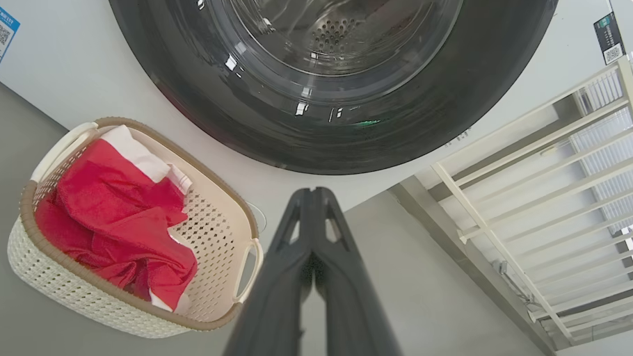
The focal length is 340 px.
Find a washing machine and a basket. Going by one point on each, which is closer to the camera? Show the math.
Washing machine: at (325, 32), depth ≈ 44.9 cm
Basket: at (220, 231), depth ≈ 59.6 cm
Compare the depths: 44.9 < 59.6
Answer: washing machine
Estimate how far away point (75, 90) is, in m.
0.48
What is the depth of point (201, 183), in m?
0.56
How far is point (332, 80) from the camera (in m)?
0.48
